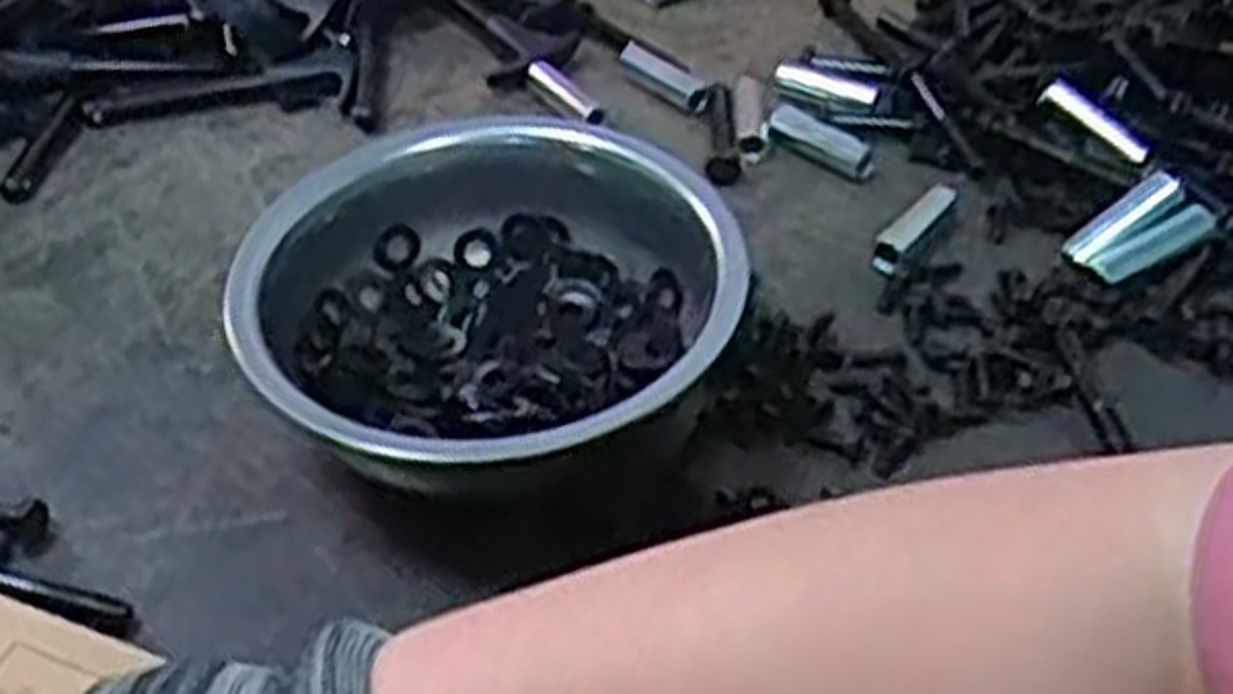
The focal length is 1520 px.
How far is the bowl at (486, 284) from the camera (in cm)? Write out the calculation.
Edges: (222, 304), (749, 304)
Actual size ≈ 18.6 cm
Size in pixels = 749 - 222 = 527 px
Distance = focal length * actual size / size in pixels = 1520 * 18.6 / 527 = 53.6 cm
